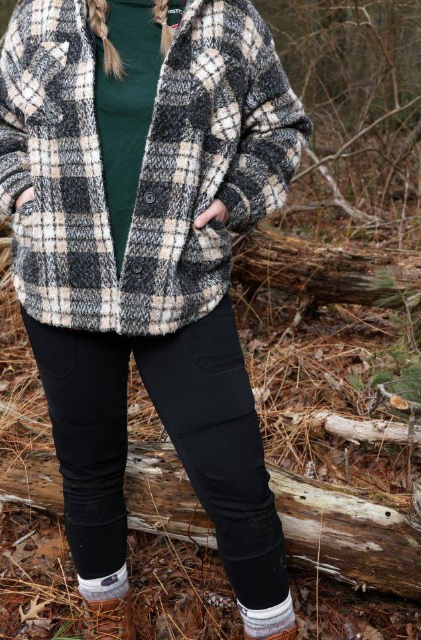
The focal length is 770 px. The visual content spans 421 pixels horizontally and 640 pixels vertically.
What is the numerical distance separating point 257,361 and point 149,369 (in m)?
1.70

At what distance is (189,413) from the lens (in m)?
2.18

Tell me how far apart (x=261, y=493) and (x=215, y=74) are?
1.17 meters

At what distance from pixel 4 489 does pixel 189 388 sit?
3.96 ft

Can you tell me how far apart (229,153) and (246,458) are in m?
0.86

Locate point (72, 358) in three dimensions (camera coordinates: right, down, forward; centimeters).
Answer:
(-40, 11, 224)

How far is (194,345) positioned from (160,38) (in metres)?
0.88

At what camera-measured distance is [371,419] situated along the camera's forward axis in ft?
10.5

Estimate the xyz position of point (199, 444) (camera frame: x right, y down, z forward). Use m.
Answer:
(-0.03, 0.34, 2.17)

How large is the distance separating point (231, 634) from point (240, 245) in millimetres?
2008

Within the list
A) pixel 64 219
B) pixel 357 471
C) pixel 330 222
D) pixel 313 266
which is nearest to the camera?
pixel 64 219

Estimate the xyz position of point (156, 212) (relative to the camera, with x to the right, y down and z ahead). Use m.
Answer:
(-0.15, -0.29, 2.09)

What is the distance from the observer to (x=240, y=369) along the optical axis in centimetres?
224

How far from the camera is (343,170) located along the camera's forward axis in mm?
6352

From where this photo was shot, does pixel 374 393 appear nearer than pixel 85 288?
No

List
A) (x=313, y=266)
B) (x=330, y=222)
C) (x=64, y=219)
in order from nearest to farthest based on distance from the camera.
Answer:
(x=64, y=219) < (x=313, y=266) < (x=330, y=222)

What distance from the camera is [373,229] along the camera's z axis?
17.5 ft

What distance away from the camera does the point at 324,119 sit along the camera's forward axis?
7.03 metres

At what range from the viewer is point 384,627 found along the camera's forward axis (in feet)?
8.79

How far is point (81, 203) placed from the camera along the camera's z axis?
6.94 feet

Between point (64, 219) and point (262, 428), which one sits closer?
point (64, 219)

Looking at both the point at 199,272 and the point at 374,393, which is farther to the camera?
the point at 374,393

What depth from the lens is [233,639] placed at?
2671mm
